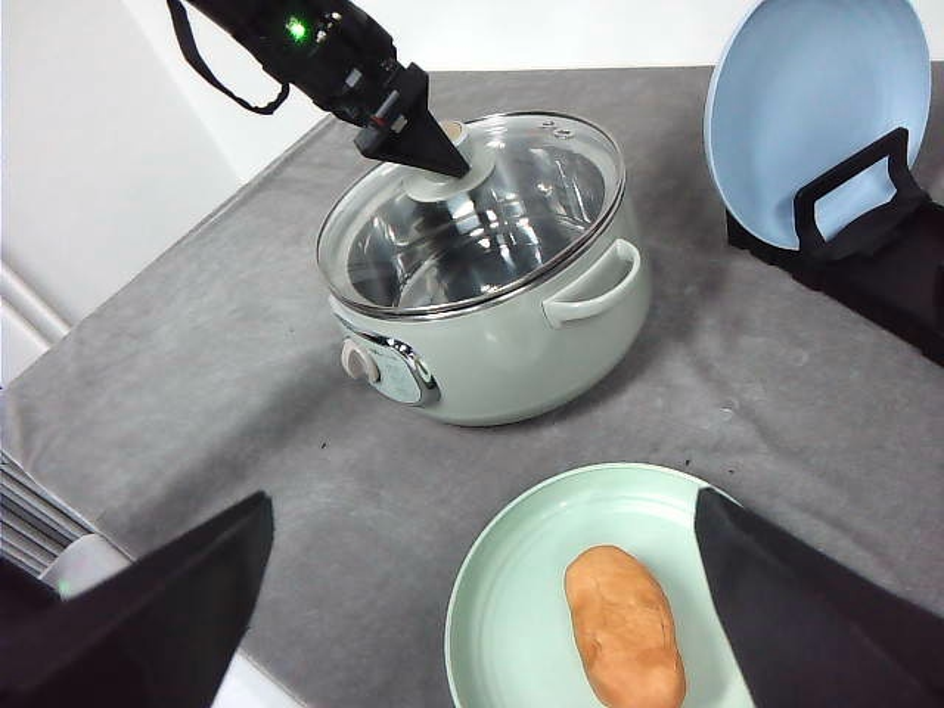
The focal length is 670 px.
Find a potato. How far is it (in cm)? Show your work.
Pixel: (626, 623)
Endpoints: (574, 640), (673, 619)
Apparent size = √((673 − 574)² + (640 − 619)²) = 101 px
Real size ≈ 5.2 cm
Depth = focal length × real size / apparent size = 670 × 5.2 / 101 = 34.5 cm
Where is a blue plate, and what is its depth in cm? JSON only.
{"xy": [817, 105], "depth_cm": 51.5}
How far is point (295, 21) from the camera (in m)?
0.39
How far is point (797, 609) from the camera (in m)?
0.09
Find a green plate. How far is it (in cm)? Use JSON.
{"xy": [511, 605], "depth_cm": 41.4}
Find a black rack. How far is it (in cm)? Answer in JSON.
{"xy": [856, 220], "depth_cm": 52.4}
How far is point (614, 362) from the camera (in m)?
0.49
